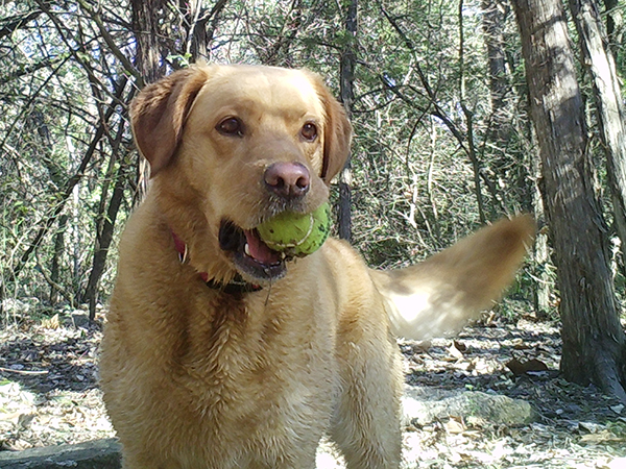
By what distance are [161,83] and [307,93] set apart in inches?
22.7

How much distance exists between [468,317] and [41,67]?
716cm

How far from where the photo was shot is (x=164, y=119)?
2.70 meters

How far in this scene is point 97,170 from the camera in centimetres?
1011

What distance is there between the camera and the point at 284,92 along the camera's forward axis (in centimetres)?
266

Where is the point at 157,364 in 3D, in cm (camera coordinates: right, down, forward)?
(-54, 45, 248)

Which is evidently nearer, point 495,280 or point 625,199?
point 495,280

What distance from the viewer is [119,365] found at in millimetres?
2598

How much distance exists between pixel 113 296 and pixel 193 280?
1.36 ft

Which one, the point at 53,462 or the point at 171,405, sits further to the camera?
the point at 53,462

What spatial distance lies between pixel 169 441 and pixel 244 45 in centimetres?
743

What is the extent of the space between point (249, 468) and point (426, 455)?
227 centimetres

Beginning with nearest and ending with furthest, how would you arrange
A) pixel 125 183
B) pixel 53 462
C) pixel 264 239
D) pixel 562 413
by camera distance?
pixel 264 239 < pixel 53 462 < pixel 562 413 < pixel 125 183

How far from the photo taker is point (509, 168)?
1045 centimetres

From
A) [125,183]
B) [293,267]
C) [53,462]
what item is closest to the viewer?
[293,267]

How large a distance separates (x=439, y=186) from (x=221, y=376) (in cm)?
874

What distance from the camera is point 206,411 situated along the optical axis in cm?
245

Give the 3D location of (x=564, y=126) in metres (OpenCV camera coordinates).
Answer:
(1.85, -0.79, 5.47)

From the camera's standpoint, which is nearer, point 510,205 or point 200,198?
point 200,198

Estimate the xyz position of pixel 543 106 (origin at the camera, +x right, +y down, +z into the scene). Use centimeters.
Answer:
(171, -95, 554)

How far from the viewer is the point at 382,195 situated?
10.7 meters

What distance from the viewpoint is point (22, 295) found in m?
9.81

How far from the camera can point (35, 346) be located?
300 inches
